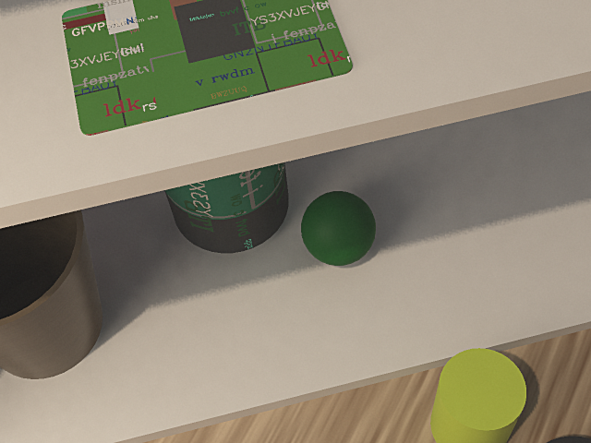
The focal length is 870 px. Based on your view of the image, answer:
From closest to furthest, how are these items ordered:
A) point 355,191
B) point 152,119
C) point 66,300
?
point 152,119 → point 66,300 → point 355,191

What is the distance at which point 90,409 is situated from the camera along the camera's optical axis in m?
0.440

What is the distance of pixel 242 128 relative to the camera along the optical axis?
0.860 feet

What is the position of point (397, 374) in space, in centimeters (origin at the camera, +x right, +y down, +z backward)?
(5.2, 7.8, -44.6)

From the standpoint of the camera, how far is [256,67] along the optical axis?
0.273 m

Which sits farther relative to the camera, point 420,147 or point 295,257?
point 420,147

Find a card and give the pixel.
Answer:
(193, 54)

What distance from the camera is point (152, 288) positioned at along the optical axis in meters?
0.474

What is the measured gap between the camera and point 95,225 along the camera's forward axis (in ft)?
1.631

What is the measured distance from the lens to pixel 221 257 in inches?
18.96

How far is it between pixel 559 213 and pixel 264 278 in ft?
0.548

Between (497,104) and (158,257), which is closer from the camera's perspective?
(497,104)

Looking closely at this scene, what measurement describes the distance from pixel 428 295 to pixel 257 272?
9.3 cm

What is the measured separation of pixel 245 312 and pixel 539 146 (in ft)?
0.648

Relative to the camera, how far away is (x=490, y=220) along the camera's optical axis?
1.588 feet

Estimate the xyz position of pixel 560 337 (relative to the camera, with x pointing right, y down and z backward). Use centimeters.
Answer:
(13.9, 6.1, -45.7)

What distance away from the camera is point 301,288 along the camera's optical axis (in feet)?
1.538

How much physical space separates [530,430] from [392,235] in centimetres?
12.5
